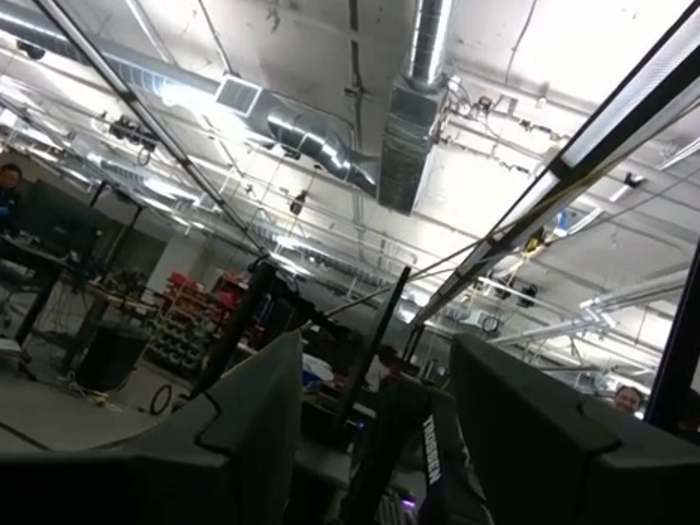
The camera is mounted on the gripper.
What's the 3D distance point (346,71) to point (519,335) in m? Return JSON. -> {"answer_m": 3.03}
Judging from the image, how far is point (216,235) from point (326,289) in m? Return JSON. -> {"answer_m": 1.22}
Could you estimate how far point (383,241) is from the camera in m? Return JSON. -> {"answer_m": 4.87}
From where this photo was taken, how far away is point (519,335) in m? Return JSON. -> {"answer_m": 4.62}
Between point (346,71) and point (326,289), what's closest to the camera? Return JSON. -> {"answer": "point (346,71)"}
